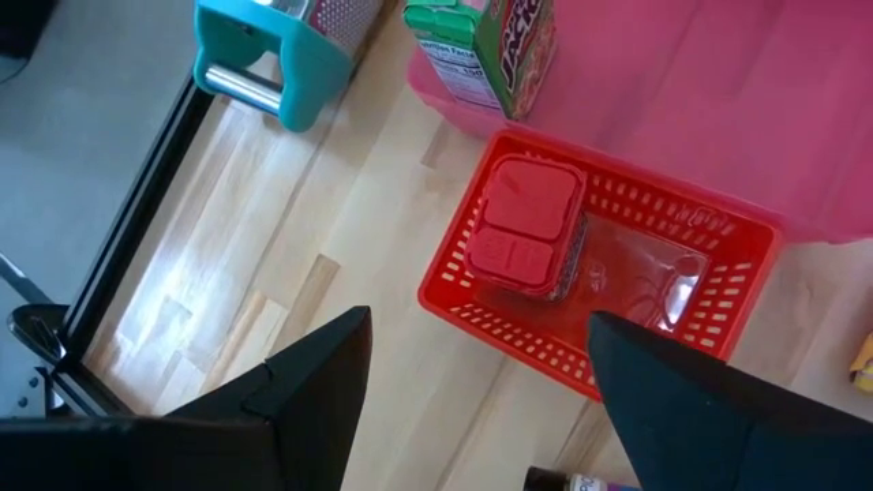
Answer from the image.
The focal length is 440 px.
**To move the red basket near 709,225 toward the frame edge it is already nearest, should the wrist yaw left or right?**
Left

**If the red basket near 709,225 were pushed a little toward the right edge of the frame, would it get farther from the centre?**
Yes

